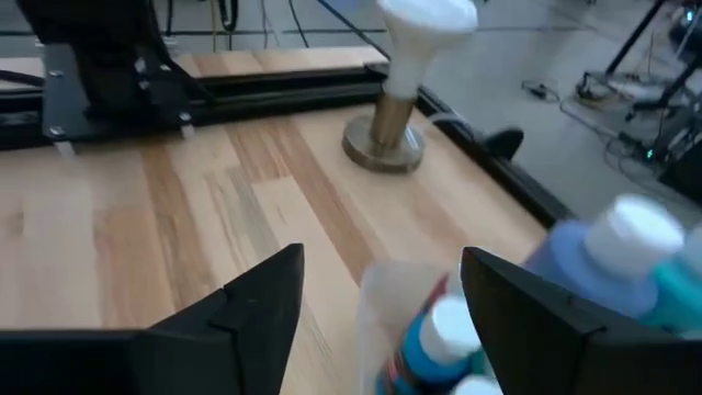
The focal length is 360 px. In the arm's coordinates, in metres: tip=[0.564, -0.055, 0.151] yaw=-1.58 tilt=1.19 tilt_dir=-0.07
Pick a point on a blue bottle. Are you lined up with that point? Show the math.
Blue bottle: at (614, 258)
Where the gripper would land if lowered vertically: below the picture
Offset right in the picture ≈ 0.105 m
Offset up in the picture ≈ 0.027 m
Picture right, in the arm's axes = (cos(yaw), sin(yaw)) = (cos(-1.58), sin(-1.58)) = (-0.009, -1.000)
Picture up, in the arm's axes = (-sin(yaw), cos(yaw)) = (1.000, -0.009)
Move = offset right × picture right + offset up × picture up = 0.105 × (-0.009, -1.000) + 0.027 × (1.000, -0.009) = (0.026, -0.105) m
New position = tip + move = (0.564, -0.055) + (0.026, -0.105) = (0.590, -0.160) m
Distance to move = √(0.026² + (-0.105)²) = 0.108 m
Lined up (within 0.02 m)? 0.108 ≥ 0.02, so no
